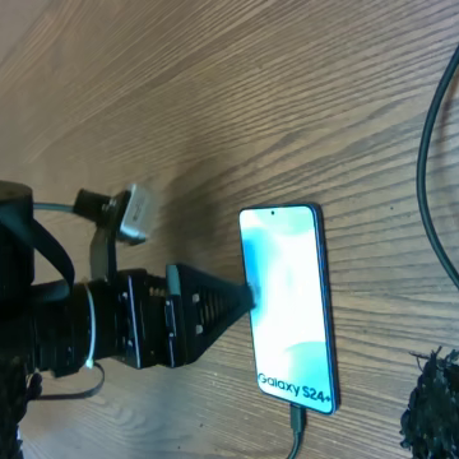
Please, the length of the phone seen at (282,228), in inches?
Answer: ~6.2 in
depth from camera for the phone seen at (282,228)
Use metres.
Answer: ~0.312 m
